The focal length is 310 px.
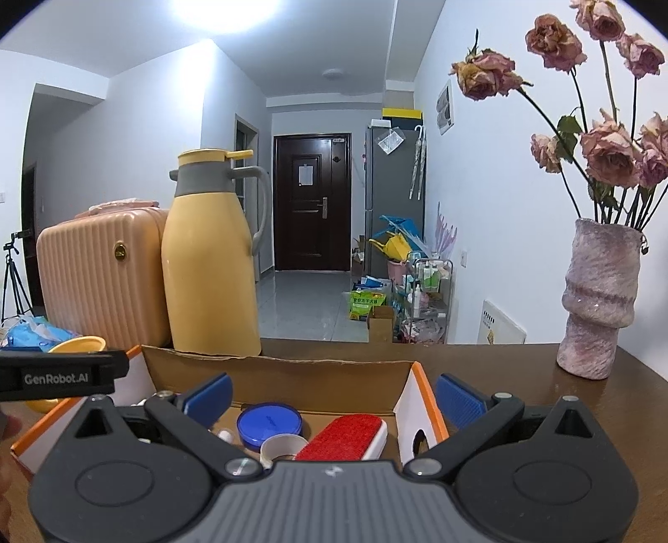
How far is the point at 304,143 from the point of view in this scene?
4371 millimetres

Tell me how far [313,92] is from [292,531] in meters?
4.667

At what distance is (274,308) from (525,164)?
8.876 feet

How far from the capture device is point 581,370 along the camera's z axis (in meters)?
0.348

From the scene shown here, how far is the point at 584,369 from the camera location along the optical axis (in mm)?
344

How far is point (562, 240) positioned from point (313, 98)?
13.658ft

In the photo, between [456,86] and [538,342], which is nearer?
[538,342]

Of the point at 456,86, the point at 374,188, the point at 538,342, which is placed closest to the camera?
the point at 538,342

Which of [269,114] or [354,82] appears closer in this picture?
[354,82]

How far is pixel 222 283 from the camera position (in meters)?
0.397

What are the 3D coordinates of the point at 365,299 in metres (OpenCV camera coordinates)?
(0.272, 0.242, 2.696)

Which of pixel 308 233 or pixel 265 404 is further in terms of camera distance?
pixel 308 233

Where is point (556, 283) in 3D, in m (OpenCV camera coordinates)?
(0.671, 0.019, 0.769)

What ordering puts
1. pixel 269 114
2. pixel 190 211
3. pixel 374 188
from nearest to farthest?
pixel 190 211, pixel 374 188, pixel 269 114

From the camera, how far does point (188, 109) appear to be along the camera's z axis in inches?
91.47

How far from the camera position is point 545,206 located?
2.719 feet

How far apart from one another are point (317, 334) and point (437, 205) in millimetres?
1424

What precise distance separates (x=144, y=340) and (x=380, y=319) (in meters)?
1.758

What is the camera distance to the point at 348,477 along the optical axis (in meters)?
0.049

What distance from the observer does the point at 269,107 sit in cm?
413.8

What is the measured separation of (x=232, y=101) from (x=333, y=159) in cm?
180.3

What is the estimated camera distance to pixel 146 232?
1.273 ft

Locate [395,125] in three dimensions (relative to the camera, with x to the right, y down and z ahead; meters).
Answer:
(0.583, -1.424, 2.757)
